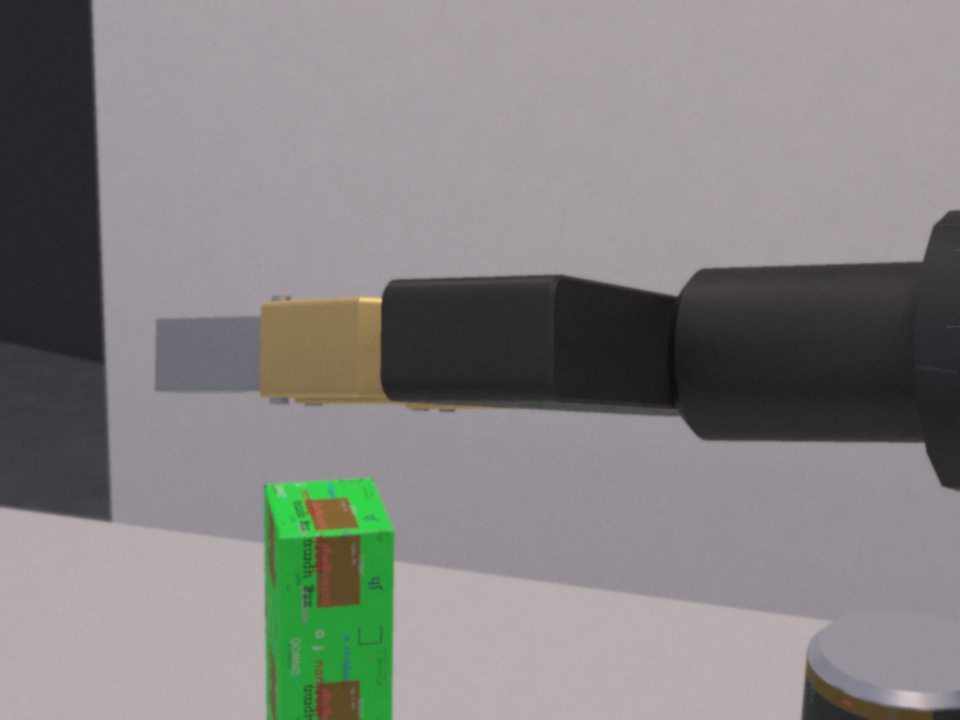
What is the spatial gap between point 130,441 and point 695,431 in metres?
0.884

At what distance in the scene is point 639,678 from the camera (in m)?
1.000

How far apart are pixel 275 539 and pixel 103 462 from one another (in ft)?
9.712

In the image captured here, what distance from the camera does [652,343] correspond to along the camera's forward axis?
47.5cm

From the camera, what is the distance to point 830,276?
0.471 metres

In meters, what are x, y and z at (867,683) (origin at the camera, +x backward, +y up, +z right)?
(-0.771, -0.117, 0.140)

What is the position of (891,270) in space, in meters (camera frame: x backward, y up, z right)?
(-0.467, 0.020, 0.090)

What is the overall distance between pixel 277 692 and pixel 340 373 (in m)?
0.299

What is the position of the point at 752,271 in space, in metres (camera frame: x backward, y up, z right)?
(-0.484, 0.020, 0.062)

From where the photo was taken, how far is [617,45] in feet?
3.831

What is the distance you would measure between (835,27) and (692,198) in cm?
12.3

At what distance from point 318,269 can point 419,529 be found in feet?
0.564

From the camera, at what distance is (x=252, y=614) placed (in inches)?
41.45

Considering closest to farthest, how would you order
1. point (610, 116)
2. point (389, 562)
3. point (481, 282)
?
point (481, 282)
point (389, 562)
point (610, 116)

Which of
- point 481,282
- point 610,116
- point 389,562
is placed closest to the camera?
point 481,282

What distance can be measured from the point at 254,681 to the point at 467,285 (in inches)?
22.91

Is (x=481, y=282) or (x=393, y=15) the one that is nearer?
(x=481, y=282)

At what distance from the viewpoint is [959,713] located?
766 millimetres

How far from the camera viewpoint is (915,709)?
0.763 metres

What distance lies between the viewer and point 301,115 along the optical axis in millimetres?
1229

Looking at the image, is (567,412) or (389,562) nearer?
(389,562)

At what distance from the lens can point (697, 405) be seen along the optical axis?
48.0cm

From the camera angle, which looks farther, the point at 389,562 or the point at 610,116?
the point at 610,116
